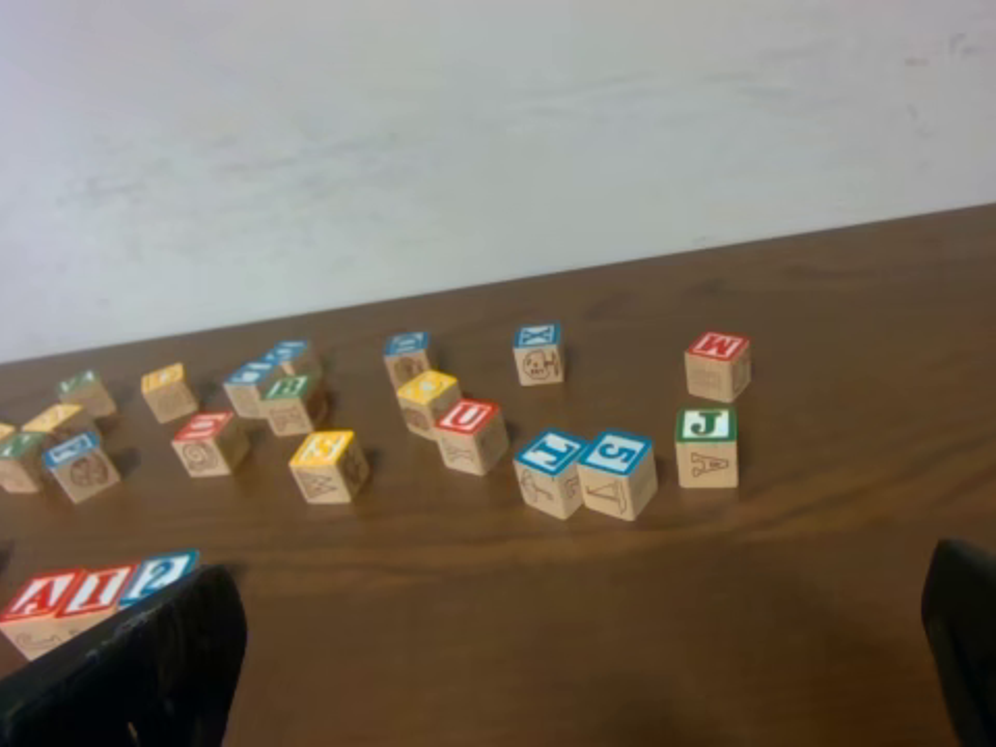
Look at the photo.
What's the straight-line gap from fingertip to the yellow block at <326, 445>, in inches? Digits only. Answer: 12.8
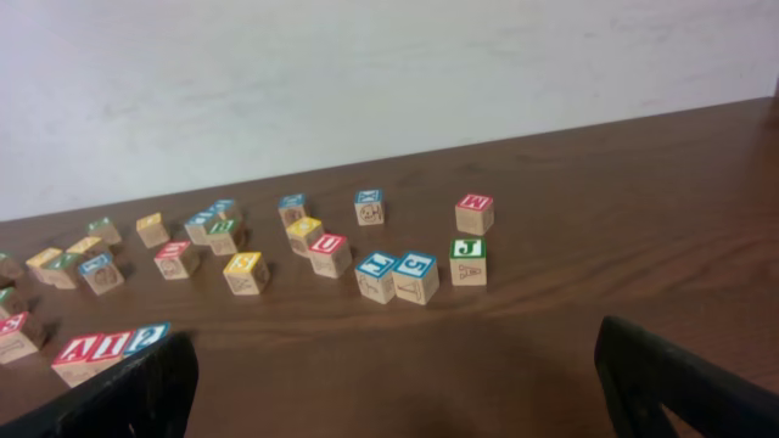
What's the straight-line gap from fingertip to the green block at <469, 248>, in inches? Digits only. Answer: 10.3
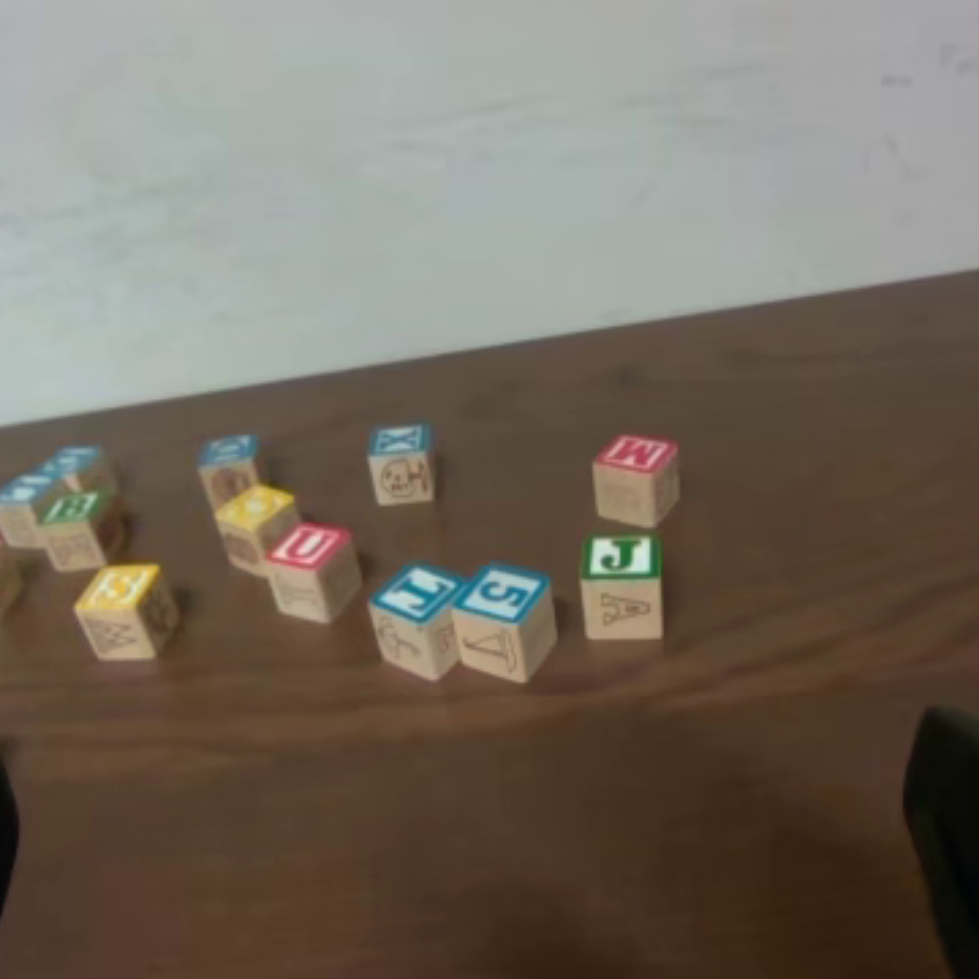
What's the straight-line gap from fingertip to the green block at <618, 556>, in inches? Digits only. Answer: 10.3
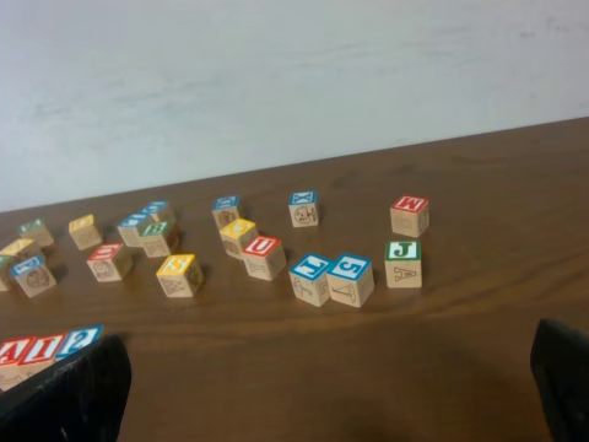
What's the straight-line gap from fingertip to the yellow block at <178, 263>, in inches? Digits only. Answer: 12.8
